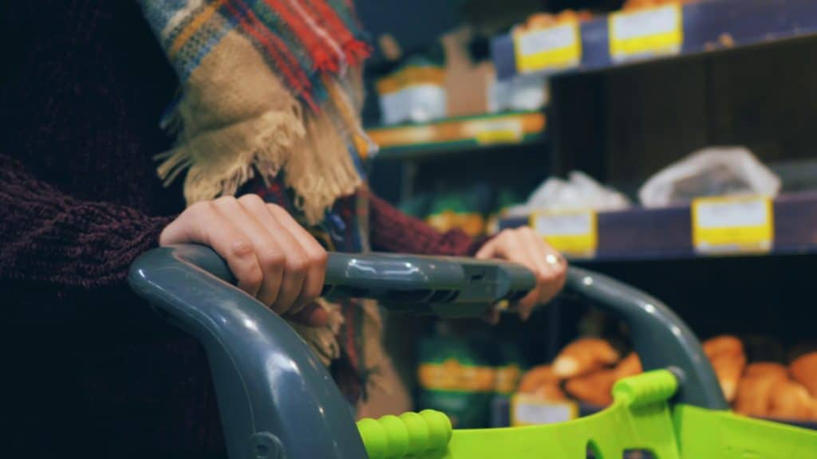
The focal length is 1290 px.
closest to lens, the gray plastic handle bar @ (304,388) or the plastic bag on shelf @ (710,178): The gray plastic handle bar.
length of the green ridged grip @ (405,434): 0.09 meters.
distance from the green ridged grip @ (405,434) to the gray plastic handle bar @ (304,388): 0.14 meters.
